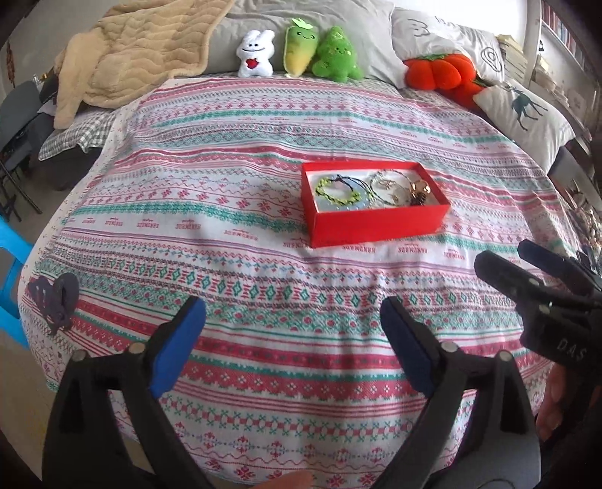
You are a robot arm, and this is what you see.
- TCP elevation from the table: 9 cm
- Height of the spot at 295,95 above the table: 3 cm
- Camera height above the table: 21 cm
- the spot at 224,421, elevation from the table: 0 cm
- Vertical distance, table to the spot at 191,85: 5 cm
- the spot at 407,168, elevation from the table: 3 cm
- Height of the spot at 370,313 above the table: 0 cm
